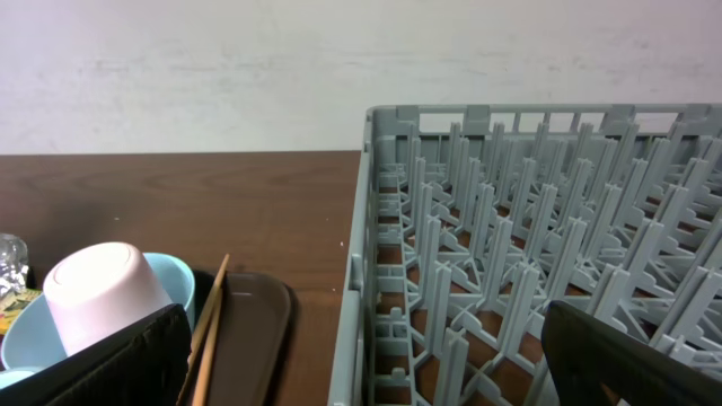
**Question:** Is the gripper going to be short of the small light-blue bowl at pixel x=34, y=350 even after moving 0.048 metres in the direction it points?
A) No B) Yes
**Answer:** B)

**Question:** Relative to the gripper, how far over to the left or right is the tray at pixel x=256, y=297?
A) 0.09 metres to the right B) 0.09 metres to the left
**Answer:** B)

**Question:** So is the small light-blue bowl at pixel x=34, y=350 left of the fingers, or right of them?
A) right B) left
**Answer:** B)

**Question:** What up/down adjustment of the end effector, in its own frame, centers it on the small light-blue bowl at pixel x=34, y=350?
A) 0.13 metres up B) 0.13 metres down
**Answer:** B)

**Question:** To center the gripper on the pale round cup at pixel x=104, y=291, go left or right?
A) right B) left
**Answer:** B)

**Question:** How much further along its pointing direction must the tool tip go to reach the level of the tray at pixel x=256, y=297?
A) 0.85 metres B) 1.79 metres C) 0.19 metres D) 0.41 metres
**Answer:** C)

